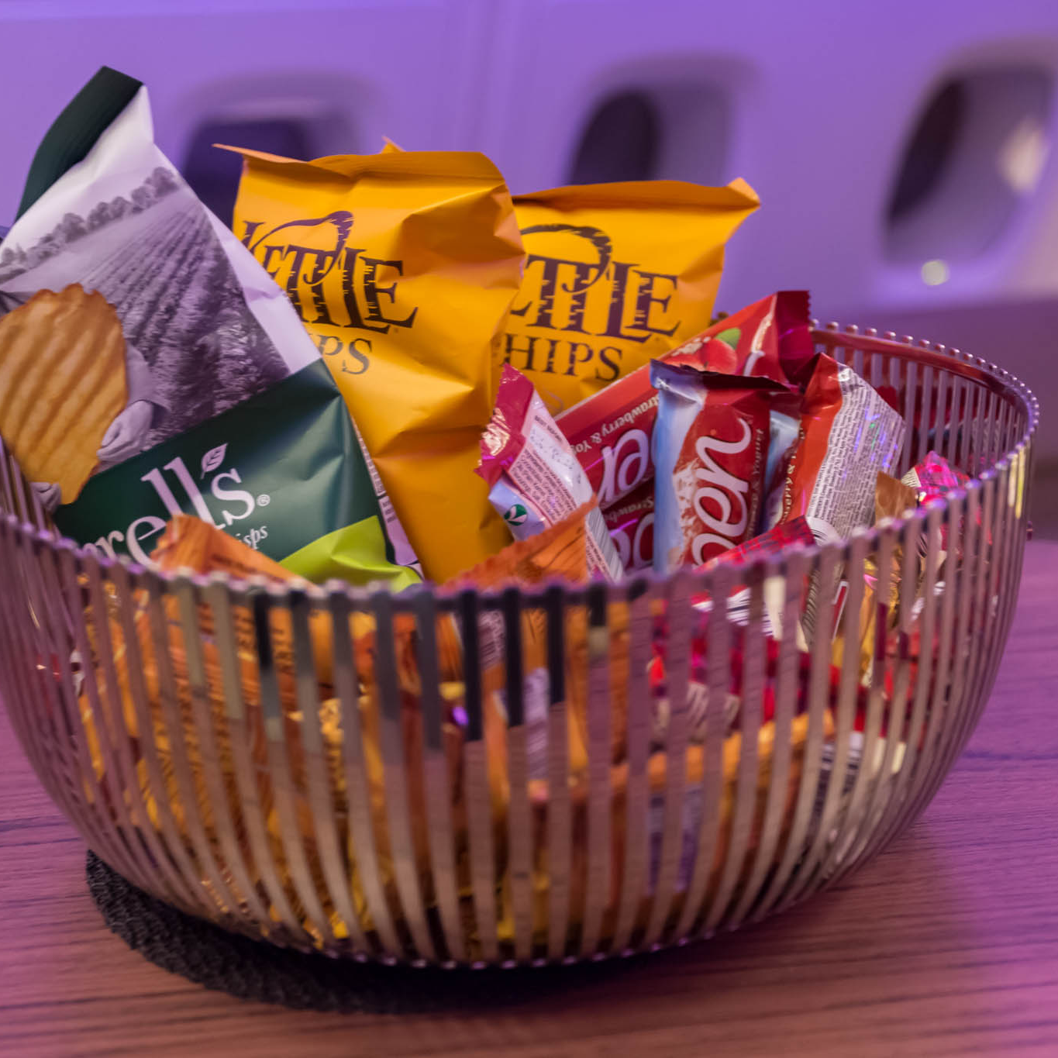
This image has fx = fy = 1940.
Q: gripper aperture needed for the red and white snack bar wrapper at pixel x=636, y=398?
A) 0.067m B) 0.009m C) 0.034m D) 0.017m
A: C) 0.034m
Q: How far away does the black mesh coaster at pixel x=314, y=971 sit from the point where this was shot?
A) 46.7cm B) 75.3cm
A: A) 46.7cm
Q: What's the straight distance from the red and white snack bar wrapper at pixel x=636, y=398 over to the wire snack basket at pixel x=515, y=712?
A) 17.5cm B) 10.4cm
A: A) 17.5cm
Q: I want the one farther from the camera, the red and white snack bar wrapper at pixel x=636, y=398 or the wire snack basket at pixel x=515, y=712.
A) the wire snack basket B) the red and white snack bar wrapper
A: B) the red and white snack bar wrapper
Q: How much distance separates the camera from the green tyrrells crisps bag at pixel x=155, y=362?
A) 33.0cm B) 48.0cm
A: B) 48.0cm
